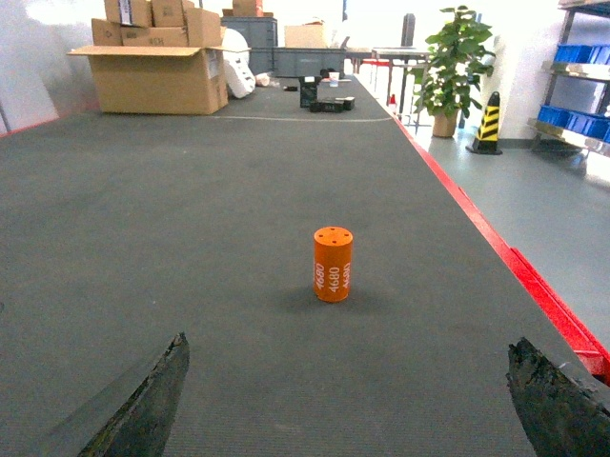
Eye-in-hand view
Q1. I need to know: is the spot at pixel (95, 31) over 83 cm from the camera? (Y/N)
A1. Y

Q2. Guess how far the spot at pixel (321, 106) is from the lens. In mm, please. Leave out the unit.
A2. 1640

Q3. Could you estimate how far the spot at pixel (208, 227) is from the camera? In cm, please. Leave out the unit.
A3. 64.1

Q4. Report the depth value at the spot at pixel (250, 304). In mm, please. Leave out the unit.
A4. 453

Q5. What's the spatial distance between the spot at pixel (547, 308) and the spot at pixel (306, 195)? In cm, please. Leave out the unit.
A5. 46.5

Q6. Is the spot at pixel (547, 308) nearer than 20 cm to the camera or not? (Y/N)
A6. N

